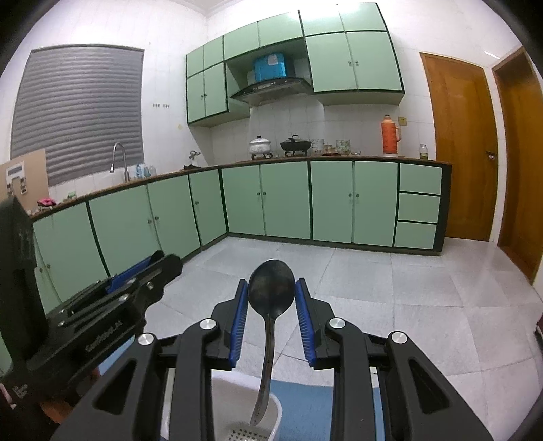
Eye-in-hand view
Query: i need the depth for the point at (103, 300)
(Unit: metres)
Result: The point at (103, 300) sits about 0.08 meters away.
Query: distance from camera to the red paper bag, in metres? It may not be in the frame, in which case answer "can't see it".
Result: can't see it
